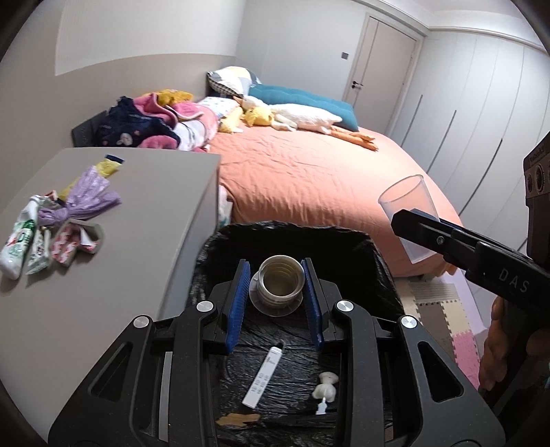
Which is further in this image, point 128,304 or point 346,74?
point 346,74

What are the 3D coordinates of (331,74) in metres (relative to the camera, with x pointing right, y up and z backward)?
(0.749, 1.982, -2.326)

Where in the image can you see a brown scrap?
(237,419)

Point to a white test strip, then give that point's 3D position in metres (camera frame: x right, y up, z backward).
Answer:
(264, 376), at (-0.024, -0.316, -0.341)

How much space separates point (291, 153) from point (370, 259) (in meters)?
0.872

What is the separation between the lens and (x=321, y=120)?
1425mm

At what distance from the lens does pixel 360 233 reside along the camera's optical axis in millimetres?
418

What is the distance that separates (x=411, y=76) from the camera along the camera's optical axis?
213.3 centimetres

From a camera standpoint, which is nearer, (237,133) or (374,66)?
(237,133)

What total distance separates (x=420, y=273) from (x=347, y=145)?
1.037 m

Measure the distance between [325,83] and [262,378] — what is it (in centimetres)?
309.4

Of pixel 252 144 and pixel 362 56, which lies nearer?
pixel 252 144

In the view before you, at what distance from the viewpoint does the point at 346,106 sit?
1.859 metres

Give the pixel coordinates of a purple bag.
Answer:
(89,199)

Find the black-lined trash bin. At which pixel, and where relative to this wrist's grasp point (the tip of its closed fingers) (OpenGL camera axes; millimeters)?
(295,229), offset (37, 17, -277)

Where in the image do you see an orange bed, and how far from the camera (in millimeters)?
[309,172], 1012 millimeters

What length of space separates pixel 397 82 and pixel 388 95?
0.295 meters

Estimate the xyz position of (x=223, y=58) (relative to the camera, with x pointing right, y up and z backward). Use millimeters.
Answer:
(-541, 1660, -1663)

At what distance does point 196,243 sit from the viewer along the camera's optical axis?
309 mm

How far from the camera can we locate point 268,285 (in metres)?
0.114

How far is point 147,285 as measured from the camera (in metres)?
0.179

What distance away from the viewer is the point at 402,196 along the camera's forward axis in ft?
0.418

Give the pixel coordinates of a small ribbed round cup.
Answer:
(279, 287)
